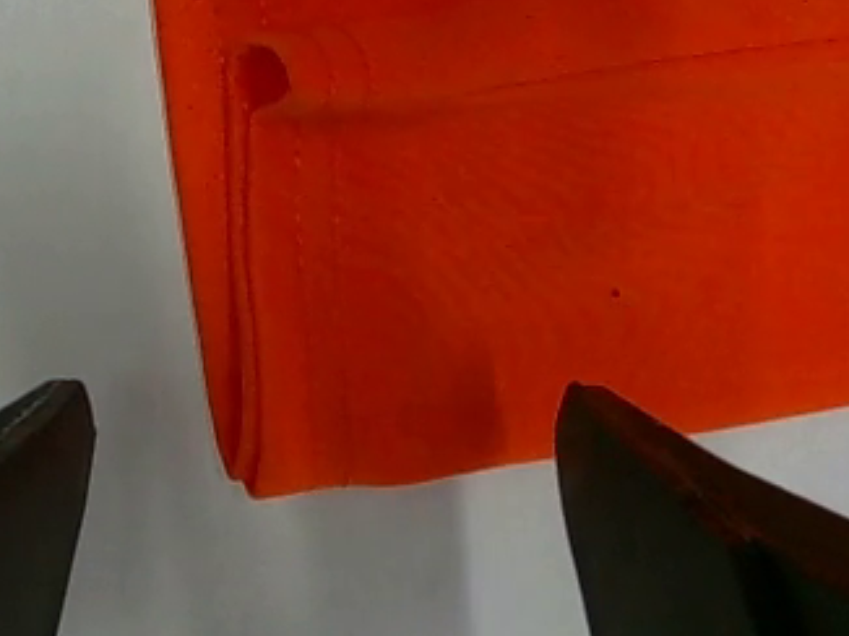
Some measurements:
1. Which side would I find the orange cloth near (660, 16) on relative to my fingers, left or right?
right
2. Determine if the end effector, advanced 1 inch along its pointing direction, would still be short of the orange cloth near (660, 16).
yes
